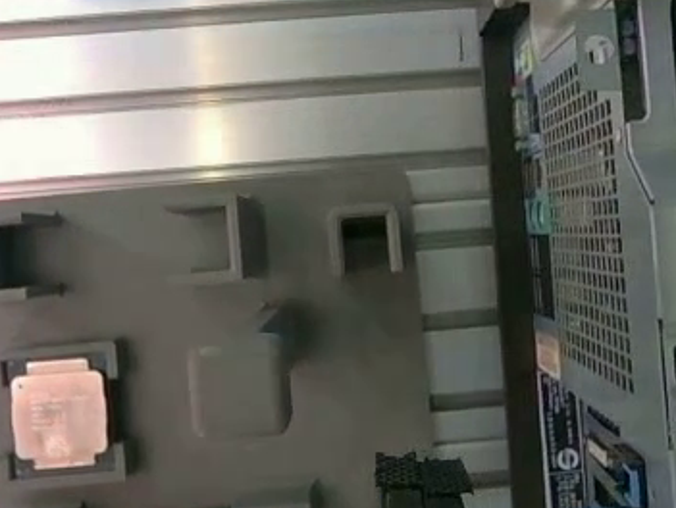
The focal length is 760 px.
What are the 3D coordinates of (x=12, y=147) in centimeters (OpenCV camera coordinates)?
(-15.9, -5.3, 37.7)

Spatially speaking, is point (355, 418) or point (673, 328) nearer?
point (673, 328)

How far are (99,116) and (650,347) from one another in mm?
279

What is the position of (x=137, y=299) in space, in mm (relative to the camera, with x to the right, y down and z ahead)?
(-96, 21, 372)

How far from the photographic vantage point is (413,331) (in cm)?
37.1

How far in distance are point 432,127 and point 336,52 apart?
6.1 cm

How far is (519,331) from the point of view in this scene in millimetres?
358

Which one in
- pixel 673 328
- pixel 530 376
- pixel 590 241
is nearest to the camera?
pixel 673 328

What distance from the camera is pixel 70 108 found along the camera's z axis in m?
0.38

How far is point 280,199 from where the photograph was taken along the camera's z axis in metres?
0.37

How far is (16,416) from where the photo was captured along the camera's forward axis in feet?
1.18

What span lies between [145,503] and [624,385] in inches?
9.43

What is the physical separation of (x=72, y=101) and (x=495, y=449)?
0.885ft

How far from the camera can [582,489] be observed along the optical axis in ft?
1.17

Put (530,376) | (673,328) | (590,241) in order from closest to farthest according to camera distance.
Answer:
(673,328) → (590,241) → (530,376)

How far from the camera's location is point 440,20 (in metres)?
0.37

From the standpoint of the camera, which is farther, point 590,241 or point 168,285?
point 168,285

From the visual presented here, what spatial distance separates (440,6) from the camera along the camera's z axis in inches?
14.58

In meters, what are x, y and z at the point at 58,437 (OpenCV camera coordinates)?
(-0.127, 0.083, 0.360)

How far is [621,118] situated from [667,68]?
0.02m

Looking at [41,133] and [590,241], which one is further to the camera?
[41,133]

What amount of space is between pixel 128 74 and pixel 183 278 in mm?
113

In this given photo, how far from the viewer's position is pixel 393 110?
14.67 inches
